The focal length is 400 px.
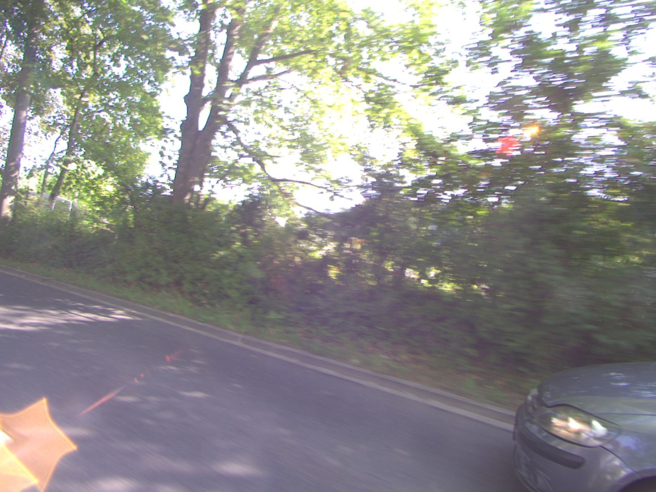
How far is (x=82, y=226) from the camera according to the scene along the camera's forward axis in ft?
37.4

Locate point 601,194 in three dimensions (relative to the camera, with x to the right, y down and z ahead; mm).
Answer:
(3571, -647, 5273)

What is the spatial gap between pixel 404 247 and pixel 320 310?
5.80ft

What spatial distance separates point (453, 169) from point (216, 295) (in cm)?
482

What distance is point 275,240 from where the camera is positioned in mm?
7773

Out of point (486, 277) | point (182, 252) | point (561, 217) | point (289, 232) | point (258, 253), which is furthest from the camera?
point (182, 252)

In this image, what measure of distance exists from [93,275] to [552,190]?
32.6 feet

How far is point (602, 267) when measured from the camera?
5098 millimetres

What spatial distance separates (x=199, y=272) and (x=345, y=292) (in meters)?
3.31

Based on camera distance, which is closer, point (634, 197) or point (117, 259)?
point (634, 197)

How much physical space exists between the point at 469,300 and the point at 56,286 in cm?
886

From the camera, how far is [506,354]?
5.55 metres

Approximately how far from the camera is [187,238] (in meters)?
8.66

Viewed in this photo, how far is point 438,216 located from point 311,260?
8.22 ft

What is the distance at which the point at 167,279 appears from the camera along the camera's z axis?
327 inches

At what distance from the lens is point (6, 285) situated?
8.50 m

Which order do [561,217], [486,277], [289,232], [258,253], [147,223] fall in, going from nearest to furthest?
[561,217] < [486,277] < [289,232] < [258,253] < [147,223]

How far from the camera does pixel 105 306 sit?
24.9 feet

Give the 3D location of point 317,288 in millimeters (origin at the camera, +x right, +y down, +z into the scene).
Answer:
(-192, 789, 7784)

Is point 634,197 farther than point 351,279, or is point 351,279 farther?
point 351,279

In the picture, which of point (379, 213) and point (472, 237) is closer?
point (472, 237)

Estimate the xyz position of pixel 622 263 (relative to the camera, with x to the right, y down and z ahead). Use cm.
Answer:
(384, 21, 525)

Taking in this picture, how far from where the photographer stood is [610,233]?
5601 millimetres
